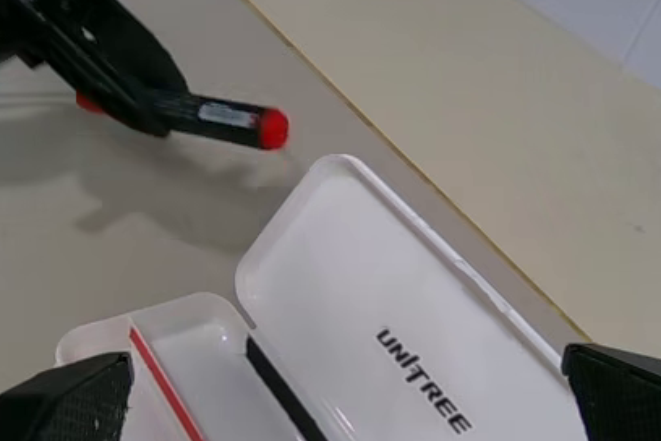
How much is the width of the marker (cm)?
The marker: about 2.0 centimetres.
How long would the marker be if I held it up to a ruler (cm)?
6.8 centimetres end to end.
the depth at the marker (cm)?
It's roughly 31.7 centimetres from the lens.
